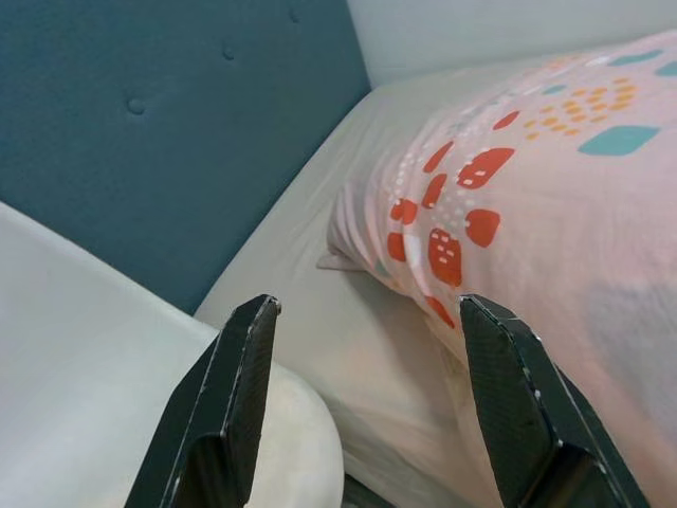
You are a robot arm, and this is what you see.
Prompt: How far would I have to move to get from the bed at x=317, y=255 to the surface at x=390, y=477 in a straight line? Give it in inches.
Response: 13.0

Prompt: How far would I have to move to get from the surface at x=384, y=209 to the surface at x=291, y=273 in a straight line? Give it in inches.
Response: 12.0

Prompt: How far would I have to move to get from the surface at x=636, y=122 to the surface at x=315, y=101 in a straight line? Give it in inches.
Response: 29.6

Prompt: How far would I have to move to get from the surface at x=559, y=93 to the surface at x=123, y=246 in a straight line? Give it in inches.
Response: 20.7

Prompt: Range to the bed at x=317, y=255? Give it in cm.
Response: 66.9

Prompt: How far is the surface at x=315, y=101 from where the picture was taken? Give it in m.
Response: 0.878

